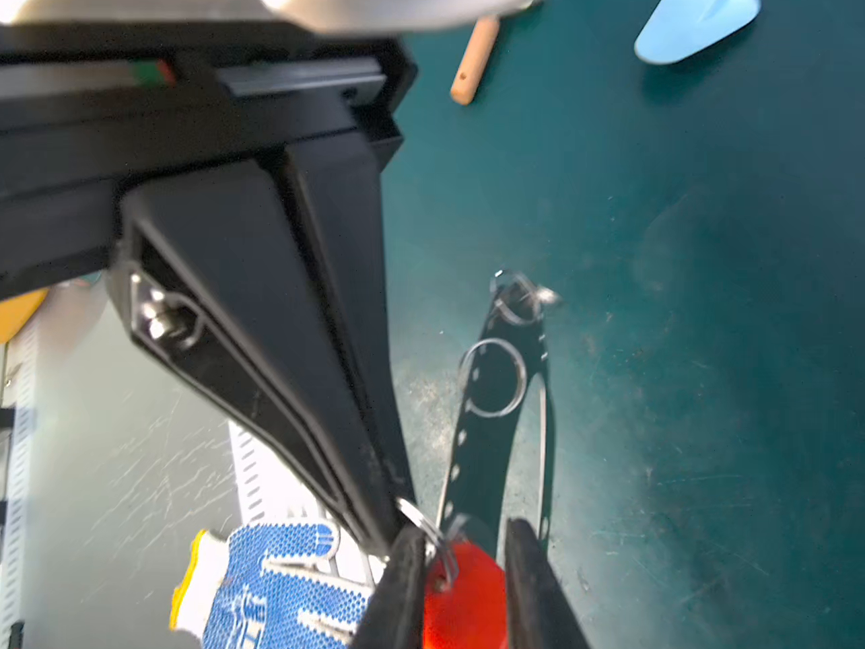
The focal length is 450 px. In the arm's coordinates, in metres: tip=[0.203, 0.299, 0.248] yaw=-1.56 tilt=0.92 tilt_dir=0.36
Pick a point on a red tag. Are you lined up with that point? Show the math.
Red tag: pixel (467, 645)
Spot straight below the gripper: (601, 494)
Gap right in the picture ≈ -0.001 m
Gap up in the picture ≈ -0.020 m
Picture right, in the arm's axes = (cos(yaw), sin(yaw)) = (cos(-1.56), sin(-1.56)) = (0.011, -1.000)
Picture up, in the arm's axes = (-sin(yaw), cos(yaw)) = (1.000, 0.011)
Move = gap right × picture right + gap up × picture up = -0.001 × (0.011, -1.000) + (-0.020) × (1.000, 0.011) = (-0.020, 0.001) m
Target = tip + move = (0.203, 0.299) + (-0.020, 0.001) = (0.183, 0.300) m
Length of the move = √((-0.020)² + 0.001²) = 0.02002 m
Lined up (within 0.02 m)? 0.02002 ≥ 0.02, so no
